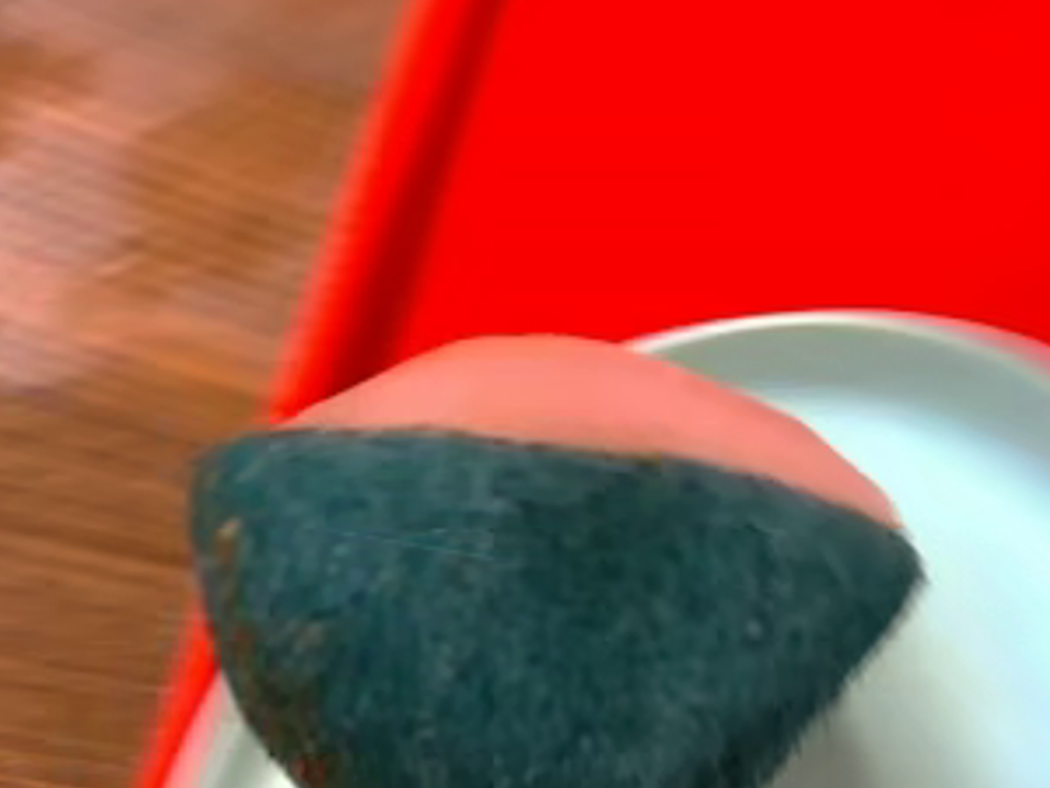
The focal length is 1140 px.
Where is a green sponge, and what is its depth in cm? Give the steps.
Position in the image: (544, 632)
Edge pixels: (291, 774), (728, 469)
Size in pixels = √((728 - 291)² + (774 - 469)²) = 533 px
True size ≈ 3.4 cm
Distance = focal length · true size / size in pixels = 1140 · 3.4 / 533 = 7.3 cm
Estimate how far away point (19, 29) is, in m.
0.150
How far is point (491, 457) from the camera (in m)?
0.071
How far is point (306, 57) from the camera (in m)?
0.158
